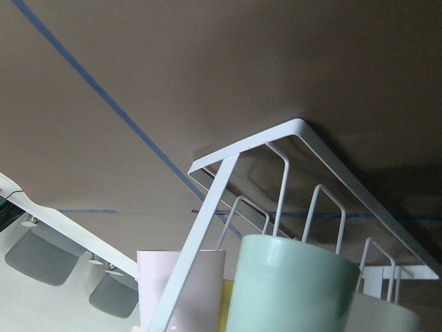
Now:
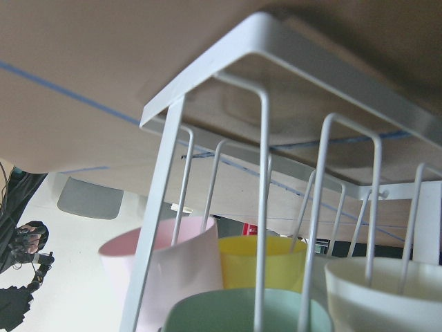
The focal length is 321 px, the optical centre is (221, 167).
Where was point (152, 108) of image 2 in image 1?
[206, 160]
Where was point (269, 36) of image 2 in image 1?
[301, 132]
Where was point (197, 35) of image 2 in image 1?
[257, 124]
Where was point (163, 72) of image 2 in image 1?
[223, 140]
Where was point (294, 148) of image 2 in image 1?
[284, 216]
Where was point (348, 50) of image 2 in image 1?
[336, 150]
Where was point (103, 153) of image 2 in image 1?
[125, 195]
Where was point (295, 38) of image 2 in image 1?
[312, 137]
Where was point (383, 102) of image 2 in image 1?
[351, 184]
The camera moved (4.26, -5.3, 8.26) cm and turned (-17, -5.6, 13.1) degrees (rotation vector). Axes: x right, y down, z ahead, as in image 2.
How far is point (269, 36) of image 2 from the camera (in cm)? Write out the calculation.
Match in image 1: (301, 132)
Lens distortion: small
Without the rotation = (301, 132) rotated by (17, 5.6, -13.1) degrees = (321, 3)
Parallax in x = 321 - 269 = 52 px
Pixels from centre = 321 - 221 = 100 px
Depth = (focal length × move right - pixels from centre × move ahead) / parallax = (321 × 4.26 - 100 × 8.26) / 52 = (1367.46 - 826) / 52 = 541.46 / 52 = 10.4 cm
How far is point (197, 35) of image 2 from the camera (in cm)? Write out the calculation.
Match in image 1: (257, 124)
Lens distortion: small
Without the rotation = (257, 124) rotated by (17, 5.6, -13.1) degrees = (270, 7)
Parallax in x = 270 - 197 = 73 px
Pixels from centre = 270 - 221 = 49 px
Depth = (focal length × move right - pixels from centre × move ahead) / parallax = (321 × 4.26 - 49 × 8.26) / 73 = (1367.46 - 404.74) / 73 = 962.72 / 73 = 13.2 cm
